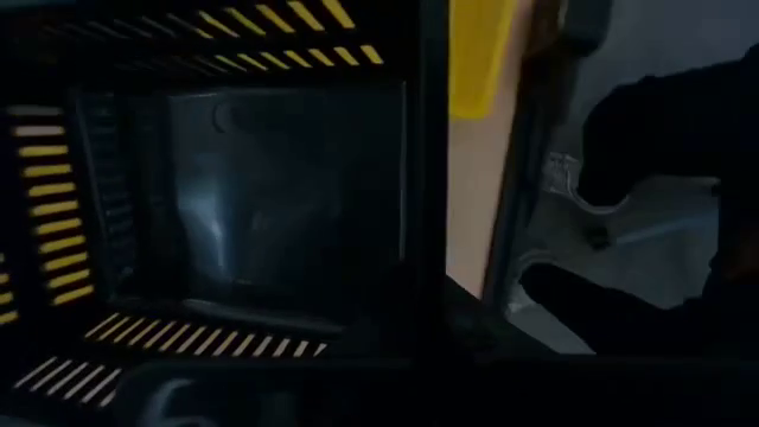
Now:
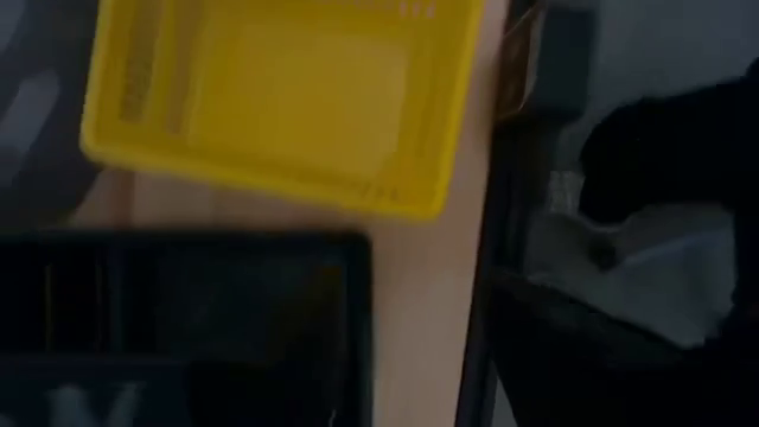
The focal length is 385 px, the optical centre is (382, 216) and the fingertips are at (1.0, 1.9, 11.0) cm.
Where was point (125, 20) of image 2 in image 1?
out of view
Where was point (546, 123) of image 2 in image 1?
[566, 62]
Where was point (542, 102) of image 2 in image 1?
[569, 32]
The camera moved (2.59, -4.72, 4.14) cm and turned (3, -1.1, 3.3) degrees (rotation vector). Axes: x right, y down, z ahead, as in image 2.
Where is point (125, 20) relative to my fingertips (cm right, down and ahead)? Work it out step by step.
In image 1: out of view, so can't triangulate
Depth ≈ 17.2 cm
Right of the camera ≈ -11.7 cm
Down from the camera ≈ -8.9 cm
Offset = (right, down, depth) - fingertips = (-11.7, -8.9, 17.2) - (1.0, 1.9, 11.0) = (-12.7, -10.8, 6.2) cm
Would the fingertips close on that exact spot? no
